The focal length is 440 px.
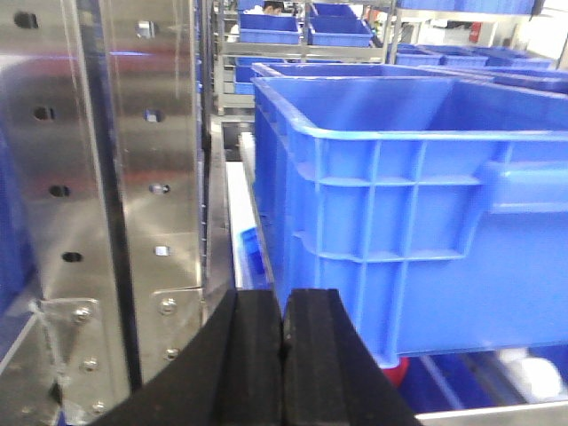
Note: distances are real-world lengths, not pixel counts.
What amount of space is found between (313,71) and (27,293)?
570mm

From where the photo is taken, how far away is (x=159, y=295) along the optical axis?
32.6 cm

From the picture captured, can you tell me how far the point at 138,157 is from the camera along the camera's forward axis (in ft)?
0.90

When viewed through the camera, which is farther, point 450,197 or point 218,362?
point 450,197

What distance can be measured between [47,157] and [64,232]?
52 millimetres

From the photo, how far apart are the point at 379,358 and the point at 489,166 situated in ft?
0.49

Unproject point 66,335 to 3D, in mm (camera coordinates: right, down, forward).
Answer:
(-151, 102, 320)

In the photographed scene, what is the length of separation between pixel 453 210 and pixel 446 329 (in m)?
0.09

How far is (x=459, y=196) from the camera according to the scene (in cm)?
26.9

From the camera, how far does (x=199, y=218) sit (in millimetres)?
306

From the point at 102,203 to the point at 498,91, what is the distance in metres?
0.50

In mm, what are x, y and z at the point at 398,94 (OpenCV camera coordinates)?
(177, -144, 653)

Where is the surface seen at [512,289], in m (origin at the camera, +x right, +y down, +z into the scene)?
(0.157, 0.065, 0.302)

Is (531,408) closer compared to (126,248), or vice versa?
(531,408)

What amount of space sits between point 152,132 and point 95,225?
0.07 metres

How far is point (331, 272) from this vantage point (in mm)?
282

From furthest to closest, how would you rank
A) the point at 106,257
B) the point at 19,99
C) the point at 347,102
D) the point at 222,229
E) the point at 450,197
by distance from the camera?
the point at 347,102
the point at 222,229
the point at 106,257
the point at 450,197
the point at 19,99

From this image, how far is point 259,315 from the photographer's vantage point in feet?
0.33

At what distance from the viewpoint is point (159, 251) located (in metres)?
0.31

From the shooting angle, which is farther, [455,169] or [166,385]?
[455,169]

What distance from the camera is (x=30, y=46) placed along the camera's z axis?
230 millimetres

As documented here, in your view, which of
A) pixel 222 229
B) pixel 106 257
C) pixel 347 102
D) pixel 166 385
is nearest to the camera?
pixel 166 385

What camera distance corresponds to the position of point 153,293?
32.4cm
